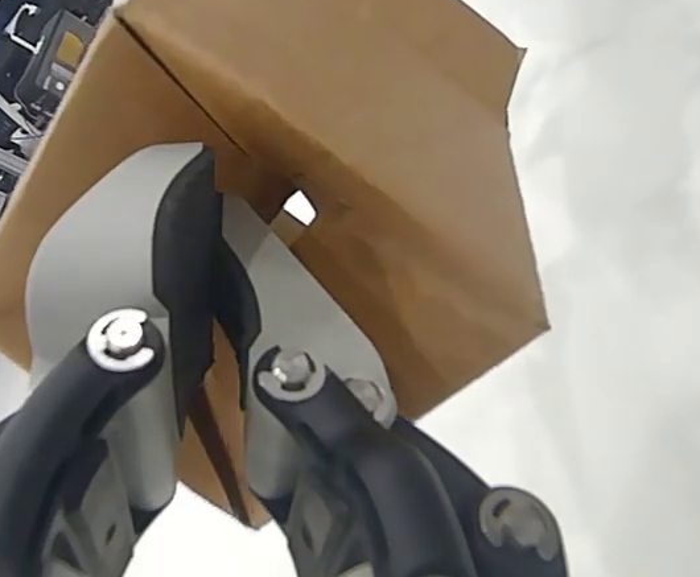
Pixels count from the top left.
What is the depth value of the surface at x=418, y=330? 119 millimeters
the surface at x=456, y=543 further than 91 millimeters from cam no
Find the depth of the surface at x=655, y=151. 336 millimeters
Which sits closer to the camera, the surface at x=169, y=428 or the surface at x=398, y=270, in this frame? the surface at x=169, y=428
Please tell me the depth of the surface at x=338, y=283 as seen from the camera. 120 millimeters
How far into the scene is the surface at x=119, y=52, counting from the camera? 102 millimeters
